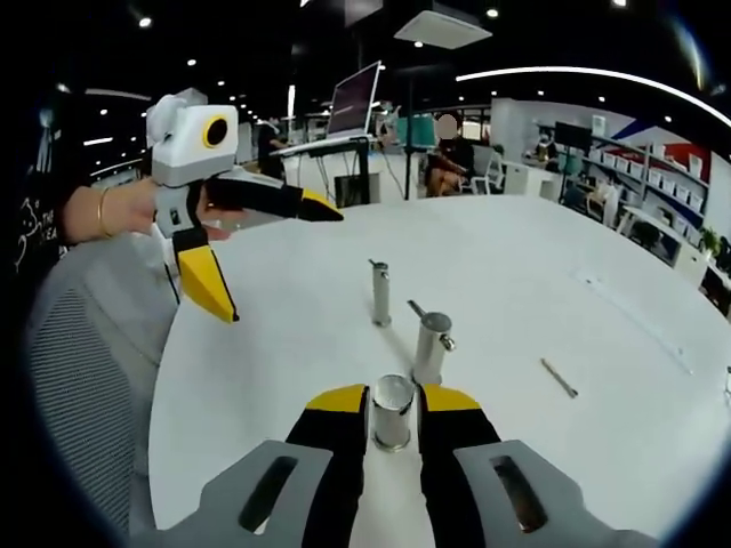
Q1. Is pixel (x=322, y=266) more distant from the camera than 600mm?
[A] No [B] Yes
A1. A

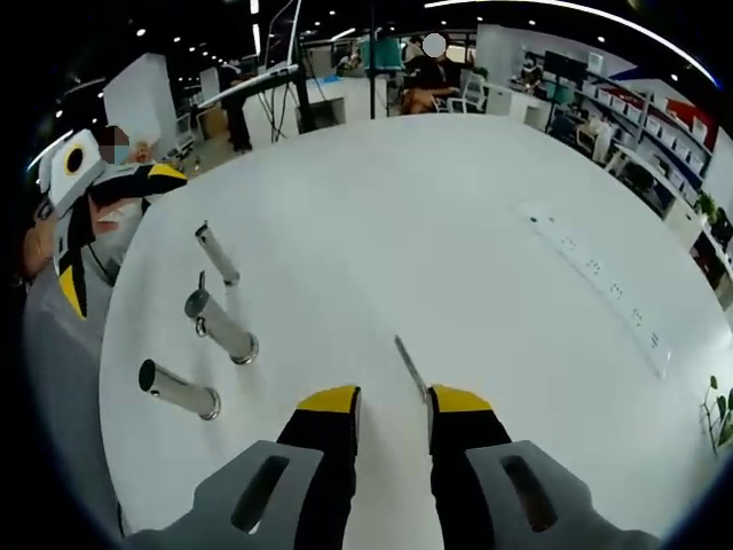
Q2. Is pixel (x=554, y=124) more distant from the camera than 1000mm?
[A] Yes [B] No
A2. A

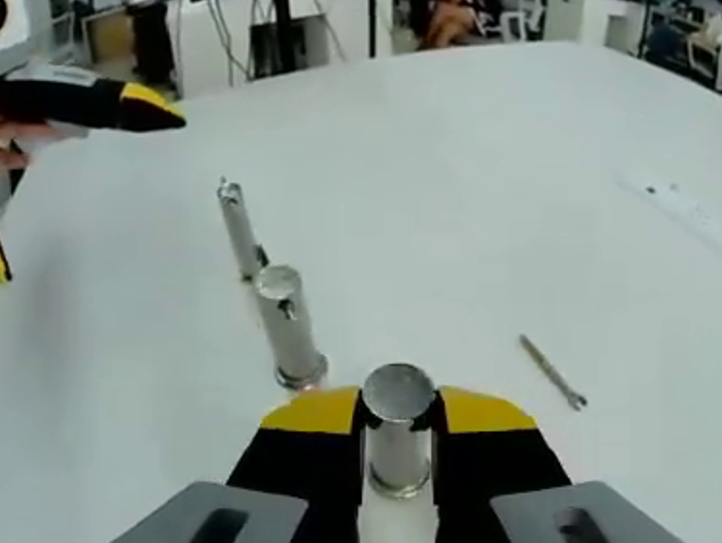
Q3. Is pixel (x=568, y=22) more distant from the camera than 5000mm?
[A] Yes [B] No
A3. B

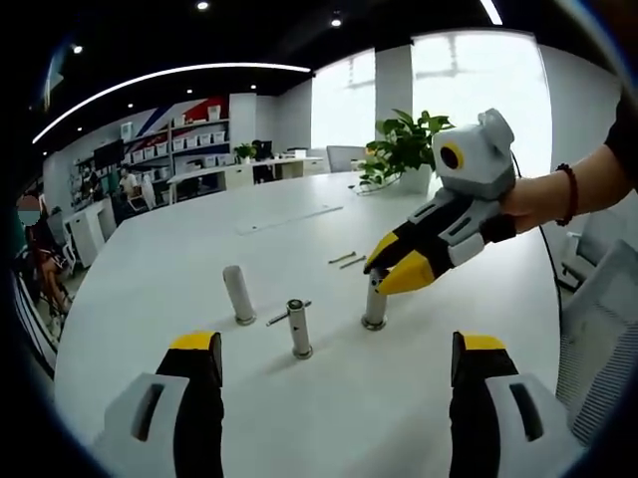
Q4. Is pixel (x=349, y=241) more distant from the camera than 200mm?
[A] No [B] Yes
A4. B

